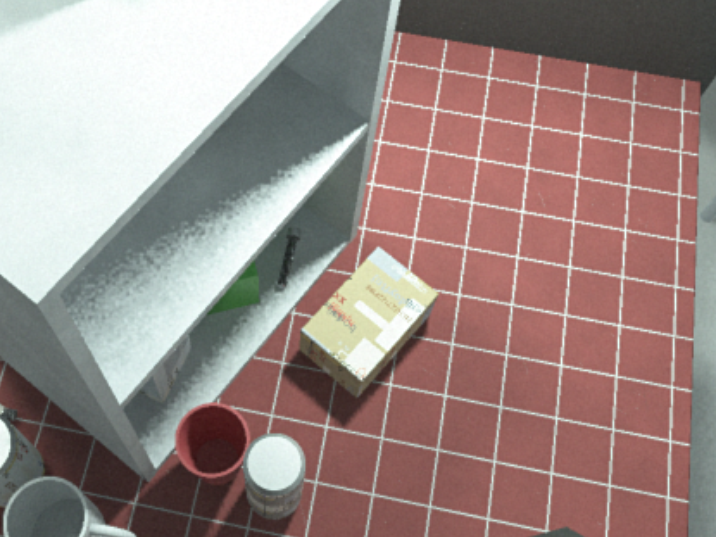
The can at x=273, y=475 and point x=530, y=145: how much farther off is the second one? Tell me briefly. Roughly 302mm farther from the camera.
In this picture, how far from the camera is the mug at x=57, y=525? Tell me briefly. About 904mm.
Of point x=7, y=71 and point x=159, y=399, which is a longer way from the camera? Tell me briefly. Point x=159, y=399, by depth.
